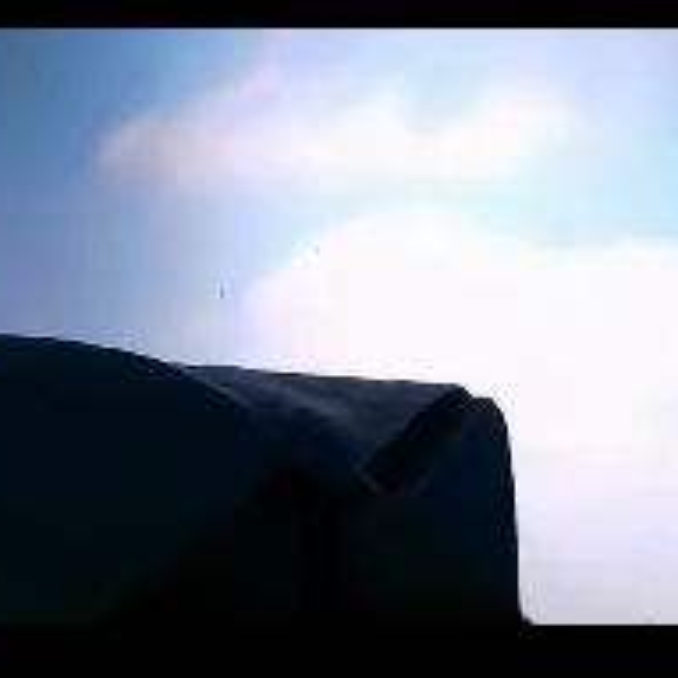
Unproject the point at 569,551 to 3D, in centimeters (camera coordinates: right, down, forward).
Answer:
(8.0, 7.4, 28.4)

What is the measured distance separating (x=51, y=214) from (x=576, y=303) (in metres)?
0.21

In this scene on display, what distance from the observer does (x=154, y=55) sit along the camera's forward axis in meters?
0.32

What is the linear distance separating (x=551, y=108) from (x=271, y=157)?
0.10 m

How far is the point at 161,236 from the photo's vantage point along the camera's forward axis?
316 millimetres

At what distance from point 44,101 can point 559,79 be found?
19.8 centimetres

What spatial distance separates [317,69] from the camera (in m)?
0.30

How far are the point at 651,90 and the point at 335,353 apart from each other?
13.5 cm

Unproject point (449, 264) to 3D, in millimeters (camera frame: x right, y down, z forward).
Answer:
(38, -26, 289)

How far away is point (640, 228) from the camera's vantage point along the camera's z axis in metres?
0.27

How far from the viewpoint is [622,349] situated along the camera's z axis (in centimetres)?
27.5

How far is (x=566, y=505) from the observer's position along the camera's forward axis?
0.928 ft

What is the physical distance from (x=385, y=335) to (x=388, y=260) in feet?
0.09

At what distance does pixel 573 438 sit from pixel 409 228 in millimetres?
92

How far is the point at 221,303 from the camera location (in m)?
0.31

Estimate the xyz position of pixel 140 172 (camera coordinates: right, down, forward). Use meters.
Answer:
(-0.078, -0.065, 0.318)

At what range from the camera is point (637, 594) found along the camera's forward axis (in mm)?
279

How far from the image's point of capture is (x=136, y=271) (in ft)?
1.05
